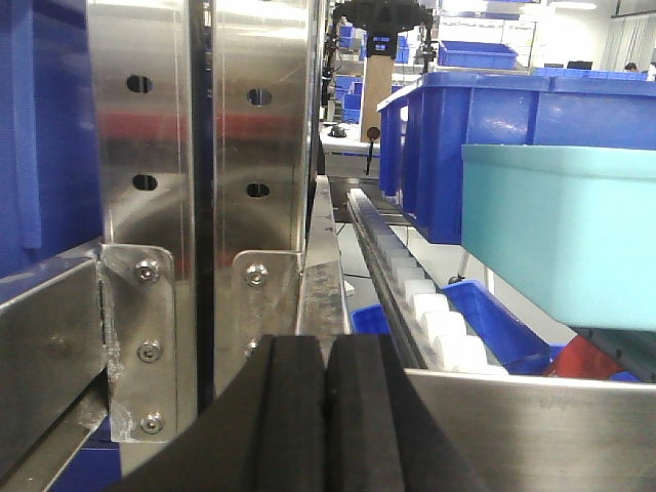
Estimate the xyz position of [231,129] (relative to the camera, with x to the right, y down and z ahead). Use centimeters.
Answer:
(-4.3, -4.8, 25.8)

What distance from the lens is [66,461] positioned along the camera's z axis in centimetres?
26.8

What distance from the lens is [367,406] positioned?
84 millimetres

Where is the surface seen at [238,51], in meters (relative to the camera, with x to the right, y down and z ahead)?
(-0.037, -0.084, 0.248)

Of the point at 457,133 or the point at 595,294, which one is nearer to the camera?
the point at 595,294

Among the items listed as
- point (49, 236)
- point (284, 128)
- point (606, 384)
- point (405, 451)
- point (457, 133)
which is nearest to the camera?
point (405, 451)

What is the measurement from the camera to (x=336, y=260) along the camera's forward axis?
27.2 centimetres

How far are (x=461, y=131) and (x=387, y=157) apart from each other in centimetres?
38.7

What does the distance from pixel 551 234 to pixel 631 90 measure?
26.0cm

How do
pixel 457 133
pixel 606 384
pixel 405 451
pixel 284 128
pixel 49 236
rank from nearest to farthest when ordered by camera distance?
1. pixel 405 451
2. pixel 606 384
3. pixel 284 128
4. pixel 49 236
5. pixel 457 133

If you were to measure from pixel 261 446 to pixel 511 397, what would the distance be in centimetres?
14.8

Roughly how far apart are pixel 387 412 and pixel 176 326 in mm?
224

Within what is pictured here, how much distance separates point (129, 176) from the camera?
26.4cm

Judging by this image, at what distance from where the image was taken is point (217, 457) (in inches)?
2.83

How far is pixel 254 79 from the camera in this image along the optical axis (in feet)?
0.829

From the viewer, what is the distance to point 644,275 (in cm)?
29.0

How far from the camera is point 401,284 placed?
1.299 ft

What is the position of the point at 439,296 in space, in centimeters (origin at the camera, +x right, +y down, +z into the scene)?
(8.4, 4.9, 34.4)

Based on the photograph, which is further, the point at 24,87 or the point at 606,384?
the point at 24,87

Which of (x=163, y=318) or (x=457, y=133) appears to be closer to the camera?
(x=163, y=318)

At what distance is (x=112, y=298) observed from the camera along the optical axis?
28.7 centimetres

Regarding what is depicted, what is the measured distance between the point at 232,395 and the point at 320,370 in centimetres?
1.8
